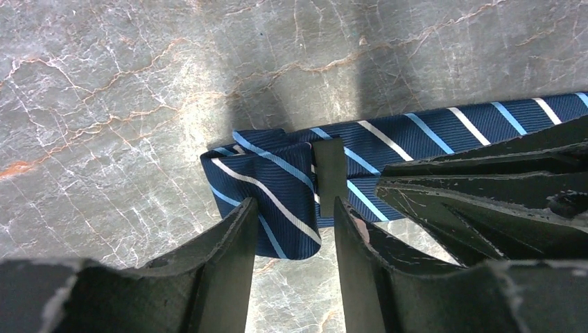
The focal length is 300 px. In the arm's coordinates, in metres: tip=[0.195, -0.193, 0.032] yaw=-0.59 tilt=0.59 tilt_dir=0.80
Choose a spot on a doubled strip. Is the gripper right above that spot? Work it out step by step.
Doubled strip: at (238, 176)
Where the gripper would land: (294, 204)
Error right in the picture ≈ -0.026 m
Error up in the picture ≈ 0.017 m
Picture right, in the arm's axes = (cos(yaw), sin(yaw)) = (cos(-0.59), sin(-0.59)) = (0.831, -0.556)
Picture up, in the arm's axes = (-sin(yaw), cos(yaw)) = (0.556, 0.831)
Move = error right · picture right + error up · picture up = -0.026 · (0.831, -0.556) + 0.017 · (0.556, 0.831) = (-0.012, 0.029) m
Goal = tip + move = (0.195, -0.193) + (-0.012, 0.029) = (0.183, -0.164) m
Distance to move = √((-0.012)² + 0.029²) = 0.031 m
Lined up (within 0.02 m)? 0.031 ≥ 0.02, so no
